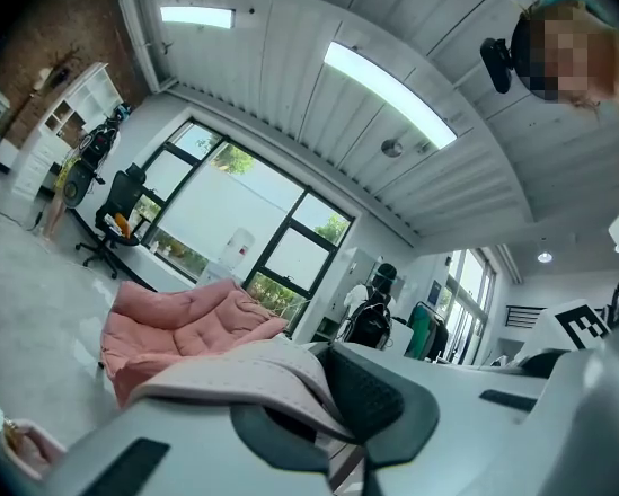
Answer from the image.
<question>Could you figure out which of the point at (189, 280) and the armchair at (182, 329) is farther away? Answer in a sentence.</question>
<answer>Comparing how far the point at (189, 280) and the armchair at (182, 329) are from the camera, the farther is the point at (189, 280).</answer>
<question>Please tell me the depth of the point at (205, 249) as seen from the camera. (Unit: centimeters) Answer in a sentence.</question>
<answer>The camera sees the point at (205, 249) at a depth of 235.8 centimeters.</answer>
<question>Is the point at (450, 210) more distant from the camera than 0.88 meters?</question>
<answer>yes</answer>
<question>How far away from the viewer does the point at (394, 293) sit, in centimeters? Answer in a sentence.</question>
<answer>The distance from the camera to the point at (394, 293) is 214.1 centimeters.</answer>
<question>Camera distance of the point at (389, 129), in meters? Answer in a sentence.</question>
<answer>The range from the camera to the point at (389, 129) is 1.559 meters.</answer>
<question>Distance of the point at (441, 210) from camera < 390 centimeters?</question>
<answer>yes</answer>
